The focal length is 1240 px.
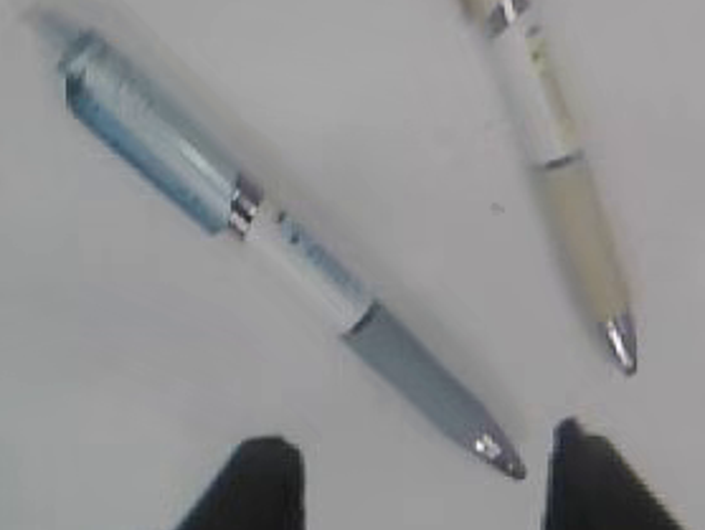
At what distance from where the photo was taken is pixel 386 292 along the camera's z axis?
0.921 feet

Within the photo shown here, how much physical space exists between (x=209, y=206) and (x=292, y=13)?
0.148 feet

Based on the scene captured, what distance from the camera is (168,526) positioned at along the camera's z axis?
0.28m

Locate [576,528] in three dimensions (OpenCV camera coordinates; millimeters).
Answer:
(18, 21, 102)

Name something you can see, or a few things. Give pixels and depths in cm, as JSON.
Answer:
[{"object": "cream pen", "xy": [513, 54], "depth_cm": 26.7}, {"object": "blue pen", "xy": [277, 244], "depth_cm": 27.1}]

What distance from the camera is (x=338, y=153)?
0.27 metres

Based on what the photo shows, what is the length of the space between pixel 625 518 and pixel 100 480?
7.75 inches

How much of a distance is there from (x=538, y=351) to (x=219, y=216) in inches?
3.16

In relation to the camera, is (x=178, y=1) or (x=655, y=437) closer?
(x=178, y=1)

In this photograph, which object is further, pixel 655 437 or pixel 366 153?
pixel 655 437

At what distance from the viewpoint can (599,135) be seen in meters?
0.28

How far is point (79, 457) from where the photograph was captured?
0.911 ft

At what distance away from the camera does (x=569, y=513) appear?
0.342 feet

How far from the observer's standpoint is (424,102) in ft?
0.90

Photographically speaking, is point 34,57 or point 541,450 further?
point 541,450

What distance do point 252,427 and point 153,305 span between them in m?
0.04

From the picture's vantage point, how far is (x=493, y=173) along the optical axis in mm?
279

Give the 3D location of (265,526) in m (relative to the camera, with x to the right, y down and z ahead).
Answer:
(-0.007, 0.021, 0.100)
